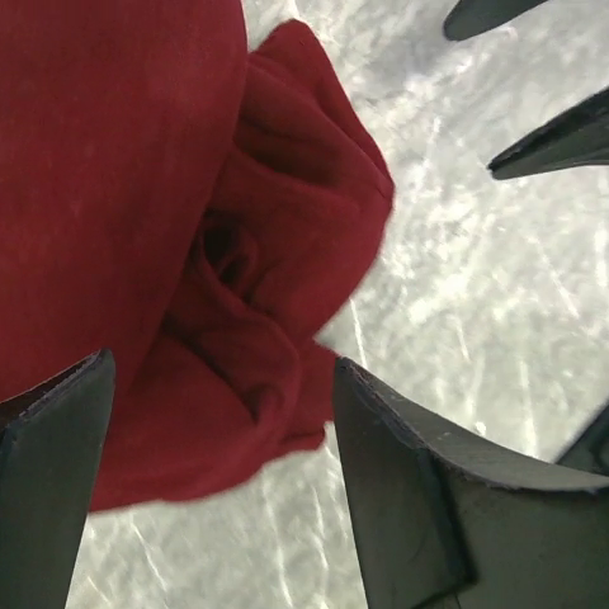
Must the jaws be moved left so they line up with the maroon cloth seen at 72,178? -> yes
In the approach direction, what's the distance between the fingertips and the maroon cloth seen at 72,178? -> Roughly 59 millimetres ahead of the tips.
